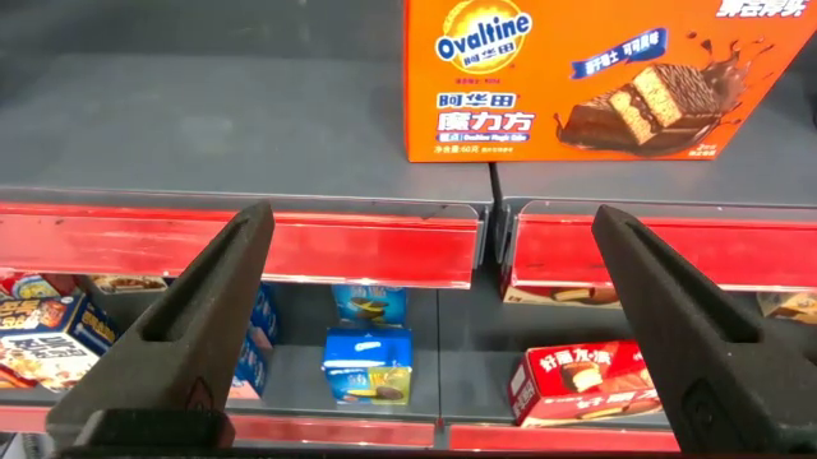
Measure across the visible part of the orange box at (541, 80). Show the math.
Actual size ~ 17.2 cm
Edges: (405, 80), (774, 80)
Size in the image = 774 - 405 = 369 px
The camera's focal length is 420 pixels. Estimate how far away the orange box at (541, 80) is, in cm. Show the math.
Depth = focal length * actual size / size in the image = 420 * 17.2 / 369 = 19.6 cm
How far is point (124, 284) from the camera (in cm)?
63.3
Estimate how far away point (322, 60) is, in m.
0.30
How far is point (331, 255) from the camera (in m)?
0.22
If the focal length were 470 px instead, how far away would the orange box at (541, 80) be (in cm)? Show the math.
Depth = focal length * actual size / size in the image = 470 * 17.2 / 369 = 21.9 cm
